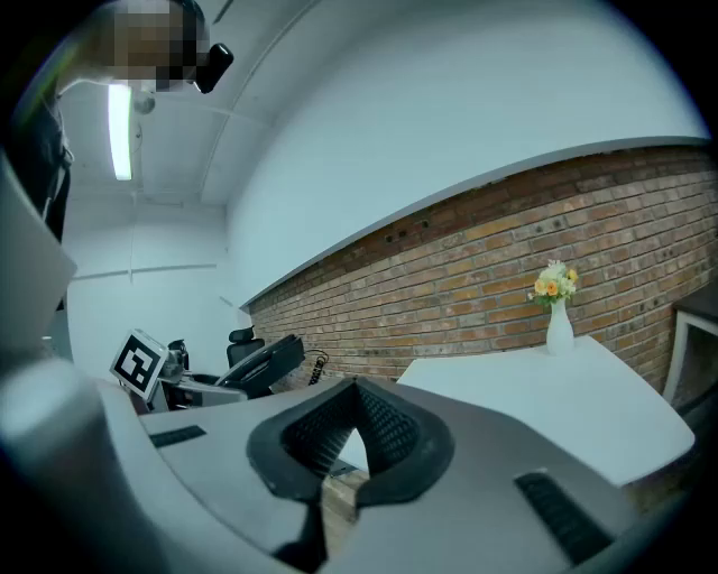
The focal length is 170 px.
Range to pixel column 236, row 251 (mm)? Reply in plain English.
Roughly 1843mm from the viewpoint.
Range to pixel column 213, row 270 (mm)? Reply in plain English.
Roughly 1899mm from the viewpoint.
Range to pixel column 360, row 264 (mm)? Reply in plain English.
Roughly 934mm from the viewpoint.
